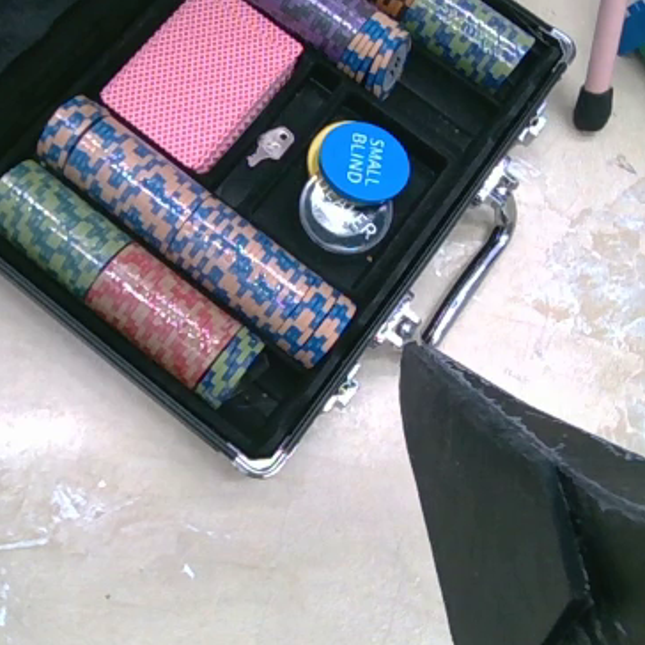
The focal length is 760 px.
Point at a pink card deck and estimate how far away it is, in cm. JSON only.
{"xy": [202, 77], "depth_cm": 41.2}
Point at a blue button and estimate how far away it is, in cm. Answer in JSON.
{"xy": [358, 156], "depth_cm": 40.8}
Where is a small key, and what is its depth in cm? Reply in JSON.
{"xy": [270, 144], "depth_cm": 42.4}
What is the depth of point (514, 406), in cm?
10.7
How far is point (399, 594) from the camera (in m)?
0.371
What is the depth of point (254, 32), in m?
0.422
